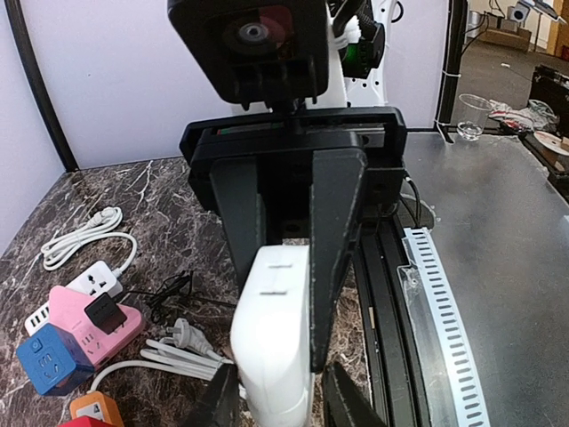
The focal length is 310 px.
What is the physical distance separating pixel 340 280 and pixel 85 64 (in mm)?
788

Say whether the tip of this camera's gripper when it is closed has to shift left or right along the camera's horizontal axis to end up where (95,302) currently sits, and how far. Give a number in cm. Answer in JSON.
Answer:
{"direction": "left", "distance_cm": 19.8}

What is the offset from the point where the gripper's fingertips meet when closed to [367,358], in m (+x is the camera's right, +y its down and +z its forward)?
(0.099, 0.105, 0.212)

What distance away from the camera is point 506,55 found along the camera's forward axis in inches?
148.78

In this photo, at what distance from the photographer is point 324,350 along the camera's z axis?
94mm

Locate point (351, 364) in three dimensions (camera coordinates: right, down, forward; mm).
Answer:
(81, 162, 299)

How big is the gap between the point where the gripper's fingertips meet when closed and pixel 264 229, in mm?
51

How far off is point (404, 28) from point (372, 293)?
1.772 feet

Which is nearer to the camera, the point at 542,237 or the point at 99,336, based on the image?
the point at 99,336

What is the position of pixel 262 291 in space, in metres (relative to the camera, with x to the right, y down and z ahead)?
(-0.004, 0.020, 0.079)

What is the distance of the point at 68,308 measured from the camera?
0.308 m

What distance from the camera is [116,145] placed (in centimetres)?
74.1

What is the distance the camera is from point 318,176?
0.107m

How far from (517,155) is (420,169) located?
1.014ft

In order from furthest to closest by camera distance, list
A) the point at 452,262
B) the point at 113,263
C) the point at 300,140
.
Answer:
the point at 113,263 > the point at 452,262 > the point at 300,140

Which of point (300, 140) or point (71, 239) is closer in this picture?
point (300, 140)

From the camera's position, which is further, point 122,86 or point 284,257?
point 122,86

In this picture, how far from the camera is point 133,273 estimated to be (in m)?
0.420

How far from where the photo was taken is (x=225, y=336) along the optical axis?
1.111 feet

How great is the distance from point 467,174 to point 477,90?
9.630ft

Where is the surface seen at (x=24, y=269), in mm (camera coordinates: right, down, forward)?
(-480, 105, 435)

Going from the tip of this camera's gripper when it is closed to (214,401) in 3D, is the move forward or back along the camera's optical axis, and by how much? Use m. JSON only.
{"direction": "back", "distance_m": 0.026}

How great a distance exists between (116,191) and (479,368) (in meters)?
0.698

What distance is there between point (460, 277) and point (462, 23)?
521 millimetres

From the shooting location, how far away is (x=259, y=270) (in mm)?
88

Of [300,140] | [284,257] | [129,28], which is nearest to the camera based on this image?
[284,257]

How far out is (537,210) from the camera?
1.419ft
